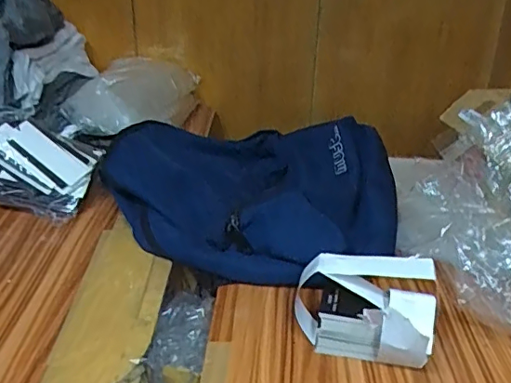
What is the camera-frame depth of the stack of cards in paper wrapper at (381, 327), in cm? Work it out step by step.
Edges: (293, 310), (436, 310)
Physical size across the view ≈ 14.3 cm
Apparent size = 436 - 293 = 143 px
Focal length ≈ 530 px
Distance = focal length × physical size / apparent size = 530 × 14.3 / 143 = 53.0 cm
